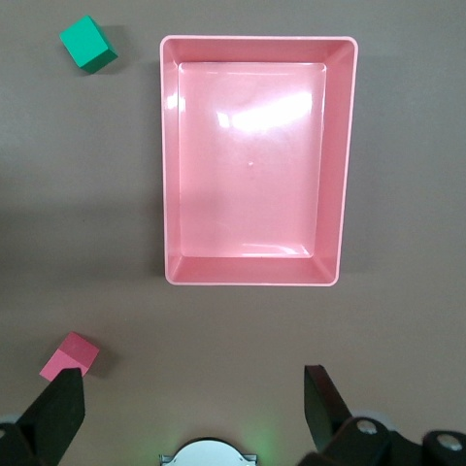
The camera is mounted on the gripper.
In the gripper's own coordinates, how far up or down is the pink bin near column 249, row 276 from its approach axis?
down: 4.5 cm
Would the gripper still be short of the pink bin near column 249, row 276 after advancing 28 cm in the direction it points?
yep
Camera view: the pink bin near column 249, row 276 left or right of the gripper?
right
